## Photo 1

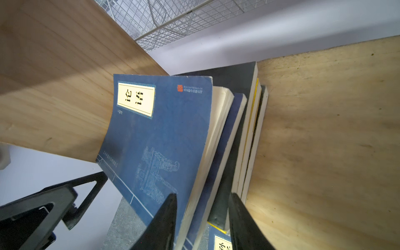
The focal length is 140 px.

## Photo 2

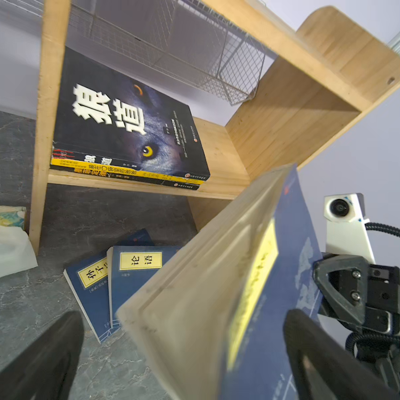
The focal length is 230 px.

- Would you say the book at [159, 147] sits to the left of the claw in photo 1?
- yes
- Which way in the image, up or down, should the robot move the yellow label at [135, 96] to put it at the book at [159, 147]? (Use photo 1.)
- down
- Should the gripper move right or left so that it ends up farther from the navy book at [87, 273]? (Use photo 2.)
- right
